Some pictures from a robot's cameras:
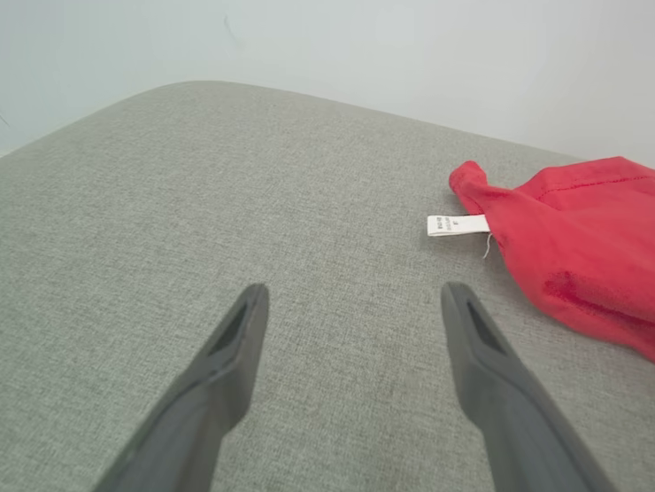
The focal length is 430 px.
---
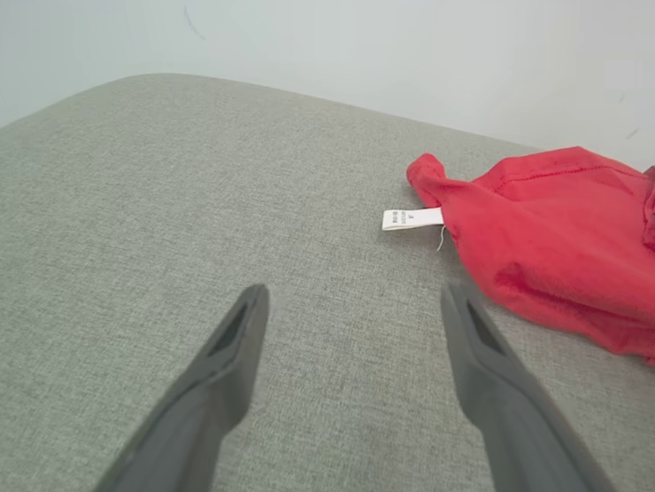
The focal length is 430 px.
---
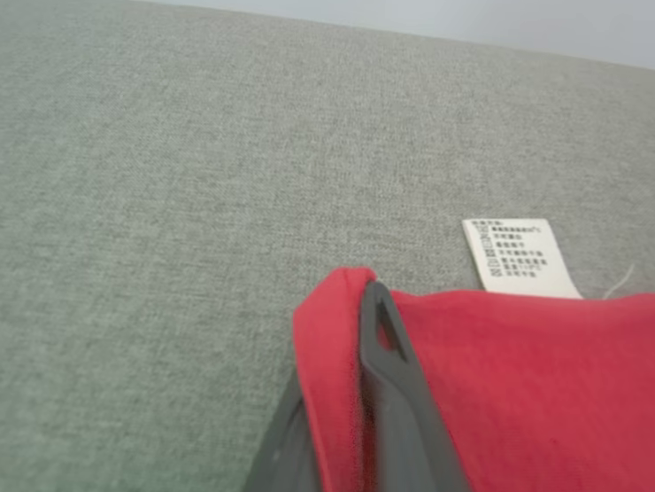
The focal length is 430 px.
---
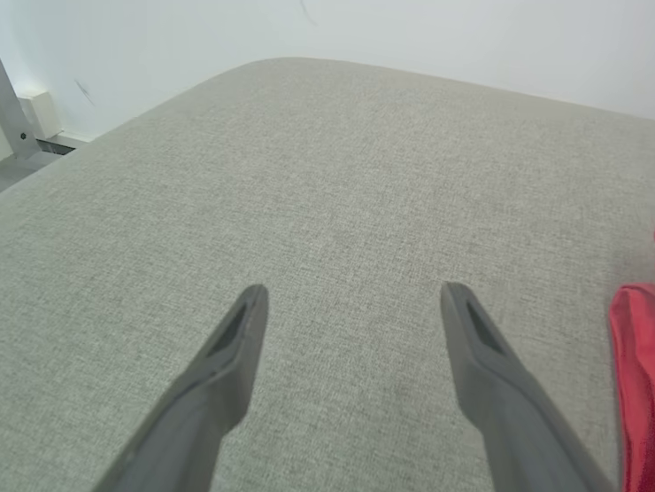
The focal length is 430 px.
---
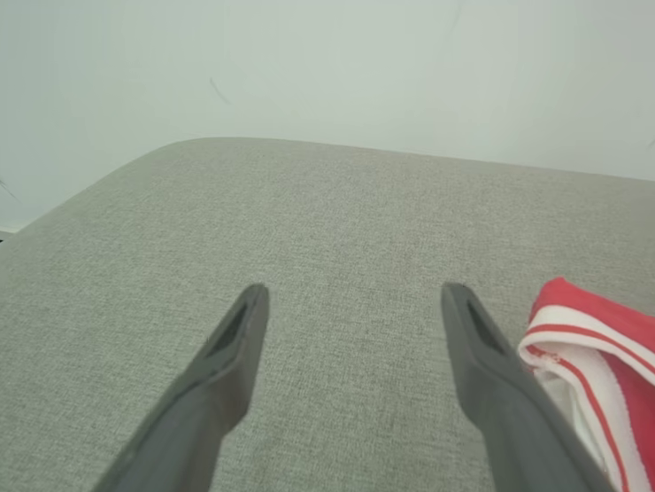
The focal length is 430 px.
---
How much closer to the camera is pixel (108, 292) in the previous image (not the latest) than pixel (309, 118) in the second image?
0.170 m

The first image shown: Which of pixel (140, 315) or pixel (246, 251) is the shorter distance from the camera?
pixel (140, 315)

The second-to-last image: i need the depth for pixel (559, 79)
0.546 m

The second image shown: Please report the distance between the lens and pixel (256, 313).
0.098 m

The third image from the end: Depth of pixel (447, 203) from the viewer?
0.136 m

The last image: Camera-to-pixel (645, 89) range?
0.508 m

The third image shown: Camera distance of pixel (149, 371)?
0.093 m

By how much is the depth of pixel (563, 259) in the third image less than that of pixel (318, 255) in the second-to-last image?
0.096 m

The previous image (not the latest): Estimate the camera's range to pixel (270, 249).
0.222 m

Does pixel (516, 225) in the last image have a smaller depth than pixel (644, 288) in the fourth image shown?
nope

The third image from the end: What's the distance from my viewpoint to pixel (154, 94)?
0.170 m

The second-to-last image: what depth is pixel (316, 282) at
0.205 m

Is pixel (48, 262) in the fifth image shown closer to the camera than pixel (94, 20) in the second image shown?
yep

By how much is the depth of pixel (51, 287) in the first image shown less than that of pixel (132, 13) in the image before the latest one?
0.487 m

